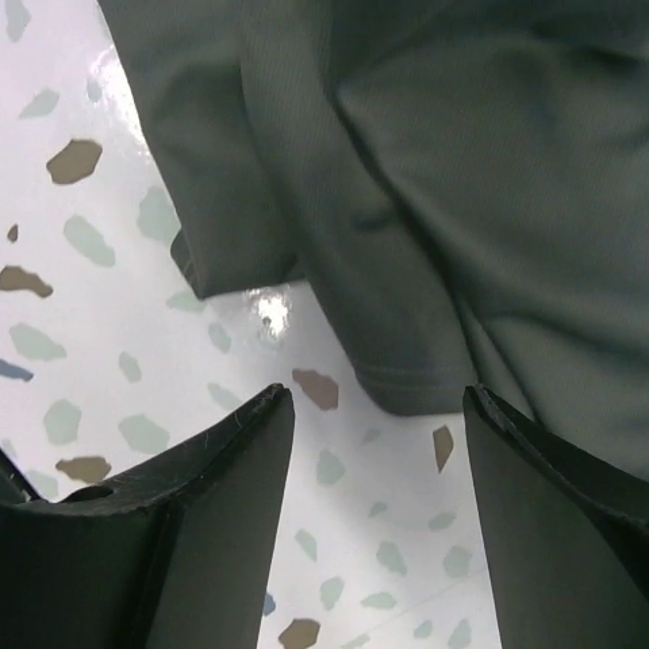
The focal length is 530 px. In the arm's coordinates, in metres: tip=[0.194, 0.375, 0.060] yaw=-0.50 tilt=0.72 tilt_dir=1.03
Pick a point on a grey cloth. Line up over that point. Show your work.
Grey cloth: at (534, 196)
Spot straight below the gripper: (374, 370)
Error right in the picture ≈ 0.049 m
Error up in the picture ≈ 0.056 m
Picture right, in the arm's axes = (cos(yaw), sin(yaw)) = (cos(-0.50), sin(-0.50)) = (0.878, -0.479)
Picture up, in the arm's axes = (-sin(yaw), cos(yaw)) = (0.479, 0.878)
Move = error right × picture right + error up × picture up = 0.049 × (0.878, -0.479) + 0.056 × (0.479, 0.878) = (0.070, 0.026) m
New position = tip + move = (0.194, 0.375) + (0.070, 0.026) = (0.264, 0.401) m
Length of the move = √(0.070² + 0.026²) = 0.075 m
Already lined up (within 0.02 m)? 0.075 ≥ 0.02, so no
